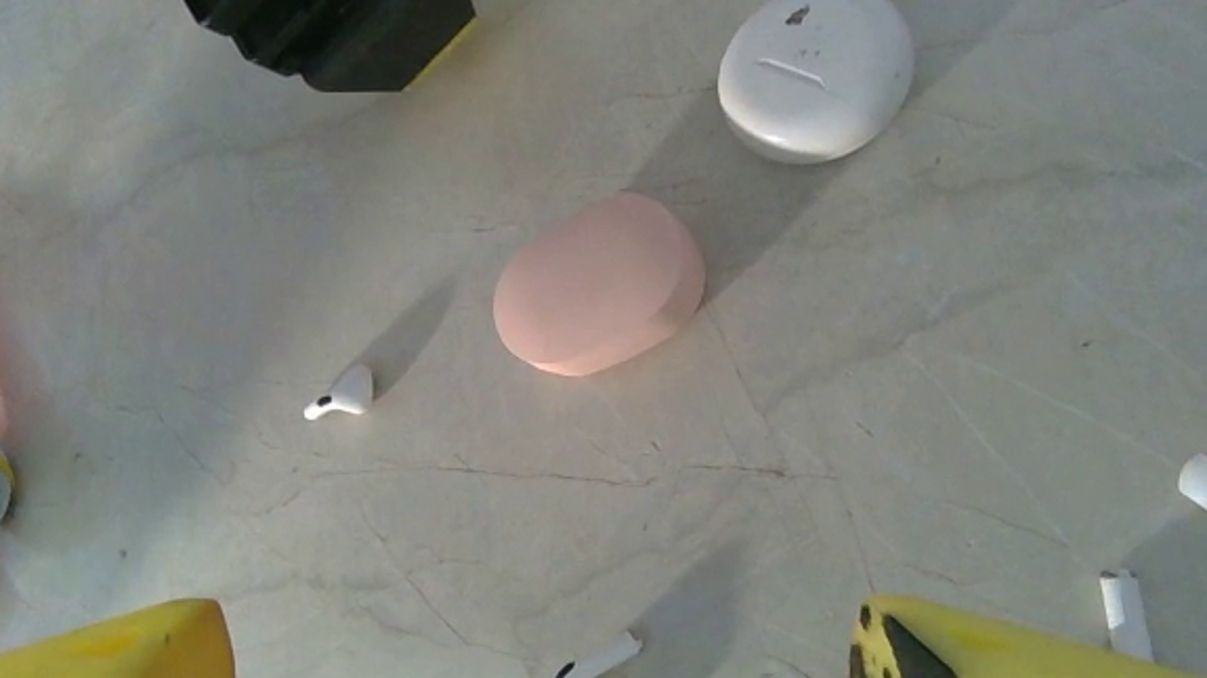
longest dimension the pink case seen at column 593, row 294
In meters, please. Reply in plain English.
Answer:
The overall length of the pink case seen at column 593, row 294 works out to 0.060 m.
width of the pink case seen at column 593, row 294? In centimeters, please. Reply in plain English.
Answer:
A gripper closing on the pink case seen at column 593, row 294 needs an opening of about 4.2 cm.
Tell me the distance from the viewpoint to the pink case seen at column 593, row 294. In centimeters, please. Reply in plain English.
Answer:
Seen from the camera, the pink case seen at column 593, row 294 lies at a depth of 22.2 cm.
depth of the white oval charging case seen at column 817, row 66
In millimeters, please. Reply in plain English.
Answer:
From the viewpoint of this photo, the white oval charging case seen at column 817, row 66 is 209 mm away.
